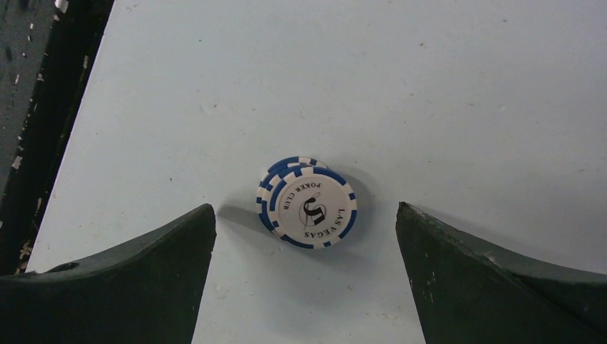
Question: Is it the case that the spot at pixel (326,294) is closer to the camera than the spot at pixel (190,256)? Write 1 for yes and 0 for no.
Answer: 0

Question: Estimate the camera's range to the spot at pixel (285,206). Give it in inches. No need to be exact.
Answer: 6

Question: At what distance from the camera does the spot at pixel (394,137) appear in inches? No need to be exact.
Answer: 6

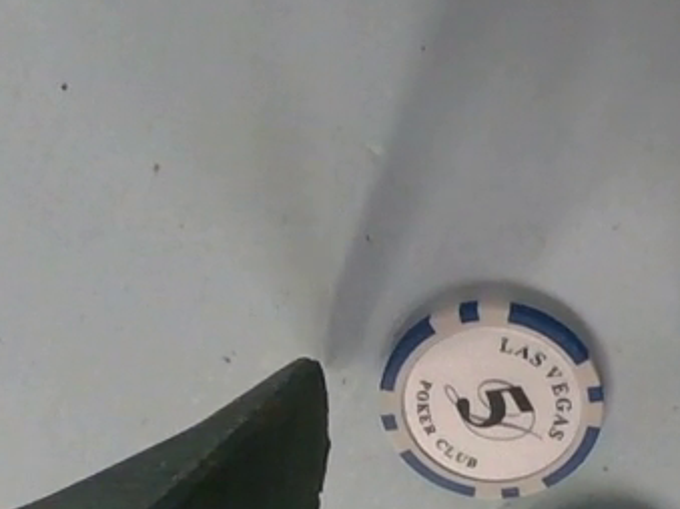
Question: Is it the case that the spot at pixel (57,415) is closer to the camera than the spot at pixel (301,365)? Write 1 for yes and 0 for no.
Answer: 0

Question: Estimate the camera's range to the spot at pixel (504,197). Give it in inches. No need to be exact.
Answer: 5

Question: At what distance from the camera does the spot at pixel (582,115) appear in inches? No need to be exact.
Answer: 5

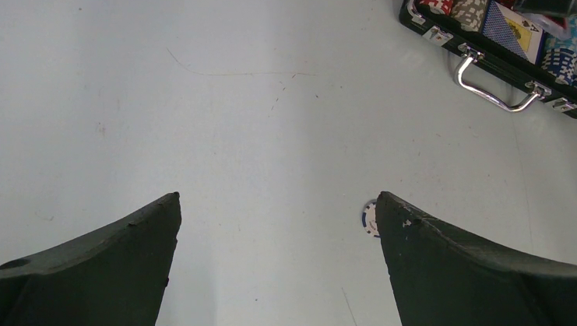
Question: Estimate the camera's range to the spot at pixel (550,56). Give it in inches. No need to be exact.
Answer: 17

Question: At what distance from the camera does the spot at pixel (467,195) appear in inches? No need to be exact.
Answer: 16

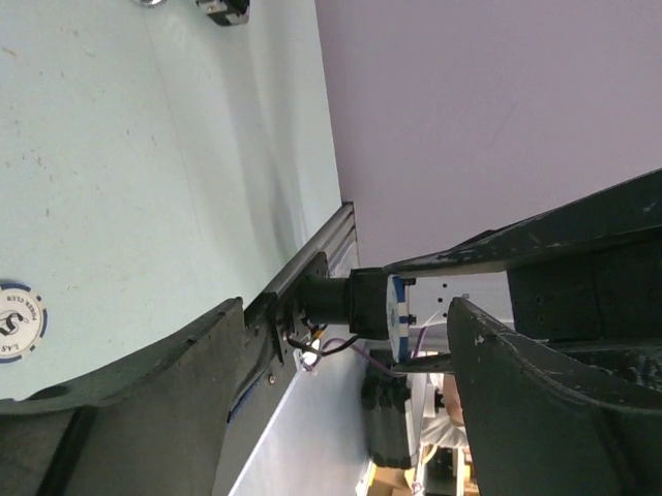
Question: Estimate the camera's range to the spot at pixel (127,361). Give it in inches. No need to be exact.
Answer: 4

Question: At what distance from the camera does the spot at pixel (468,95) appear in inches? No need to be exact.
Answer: 29

